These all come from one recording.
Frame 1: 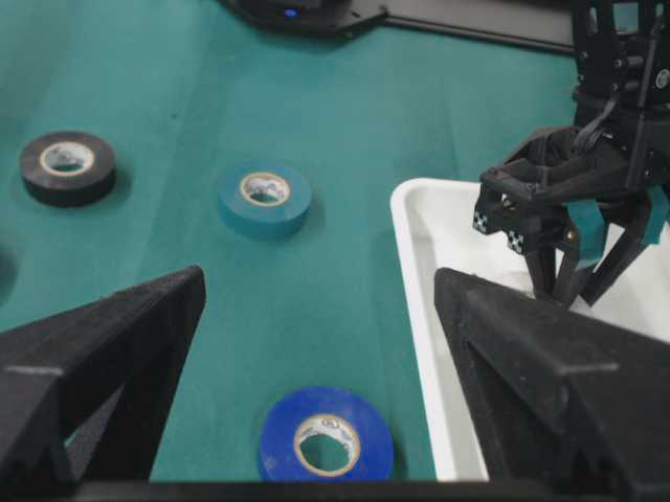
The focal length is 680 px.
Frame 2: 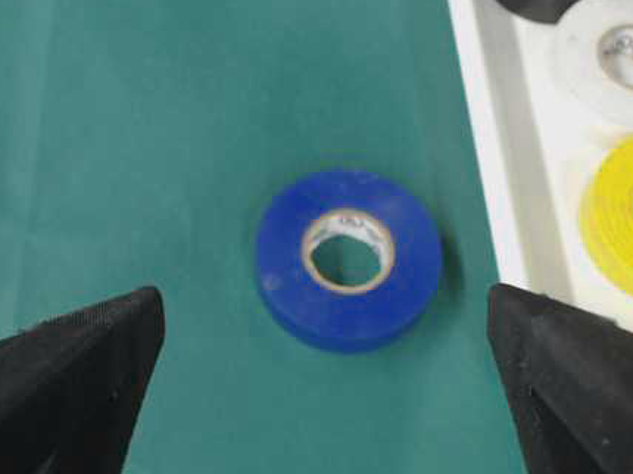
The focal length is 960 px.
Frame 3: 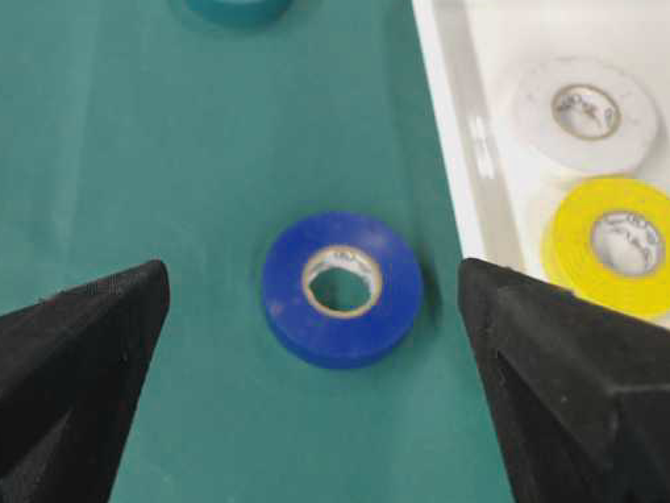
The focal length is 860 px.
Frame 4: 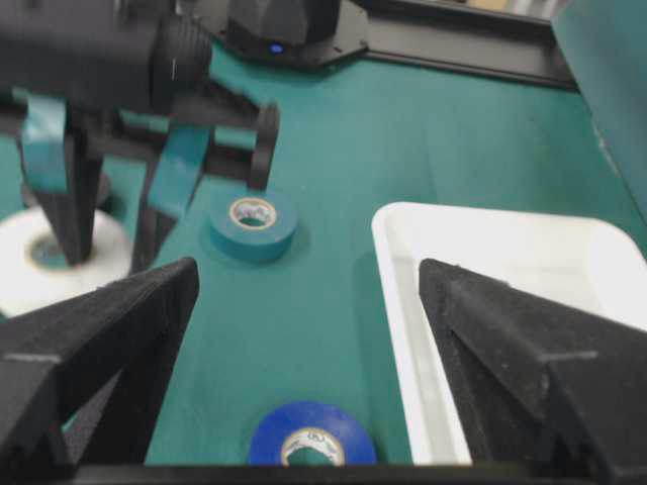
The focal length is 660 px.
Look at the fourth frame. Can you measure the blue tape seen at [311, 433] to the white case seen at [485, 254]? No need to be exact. 23 cm.
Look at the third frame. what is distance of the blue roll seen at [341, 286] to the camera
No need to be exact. 41 cm.
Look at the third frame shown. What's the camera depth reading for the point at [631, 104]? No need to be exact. 45 cm.
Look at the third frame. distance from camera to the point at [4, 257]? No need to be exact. 40 cm.
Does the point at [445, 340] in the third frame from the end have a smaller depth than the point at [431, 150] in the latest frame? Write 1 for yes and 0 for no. 1
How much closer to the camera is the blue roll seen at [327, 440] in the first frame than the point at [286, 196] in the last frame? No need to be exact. 18 cm.
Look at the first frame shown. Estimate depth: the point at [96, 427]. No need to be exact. 12 cm.
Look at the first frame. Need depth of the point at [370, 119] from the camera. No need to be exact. 61 cm.
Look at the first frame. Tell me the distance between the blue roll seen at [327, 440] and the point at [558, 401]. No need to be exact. 30 cm.
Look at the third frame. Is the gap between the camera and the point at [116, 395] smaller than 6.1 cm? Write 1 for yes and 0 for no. 0
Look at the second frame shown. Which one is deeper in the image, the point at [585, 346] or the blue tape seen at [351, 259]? The blue tape seen at [351, 259].
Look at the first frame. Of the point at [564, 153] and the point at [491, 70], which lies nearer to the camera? The point at [564, 153].
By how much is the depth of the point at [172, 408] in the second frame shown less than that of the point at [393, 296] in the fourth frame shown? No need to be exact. 8 cm.
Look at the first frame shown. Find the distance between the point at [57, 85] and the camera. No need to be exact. 57 cm.
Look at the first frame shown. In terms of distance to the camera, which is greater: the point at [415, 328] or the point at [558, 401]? The point at [415, 328].
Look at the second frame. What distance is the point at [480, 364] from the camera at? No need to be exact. 38 cm.
